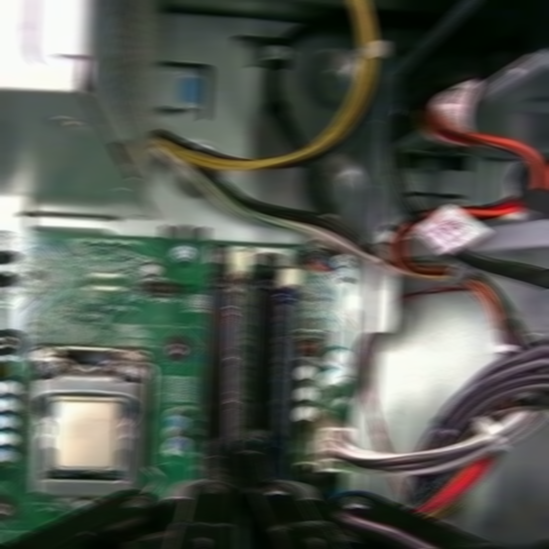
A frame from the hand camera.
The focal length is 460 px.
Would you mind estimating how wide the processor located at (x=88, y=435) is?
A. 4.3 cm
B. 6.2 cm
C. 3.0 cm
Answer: C.
